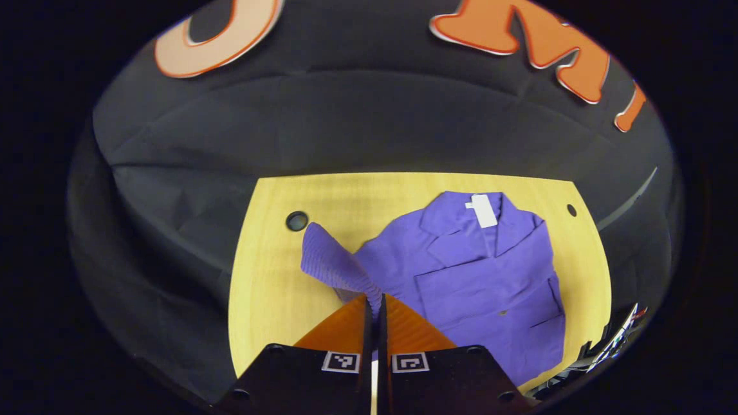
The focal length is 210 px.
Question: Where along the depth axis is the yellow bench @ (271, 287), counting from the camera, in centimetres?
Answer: 38.6 centimetres

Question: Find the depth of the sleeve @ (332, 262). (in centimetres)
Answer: 17.3 centimetres

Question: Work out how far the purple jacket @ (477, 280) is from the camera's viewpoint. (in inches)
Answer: 14.8 inches

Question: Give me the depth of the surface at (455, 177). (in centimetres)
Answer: 55.9 centimetres

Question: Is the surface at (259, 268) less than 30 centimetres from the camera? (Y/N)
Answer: N

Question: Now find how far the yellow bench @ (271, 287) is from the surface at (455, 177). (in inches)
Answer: 23.0 inches

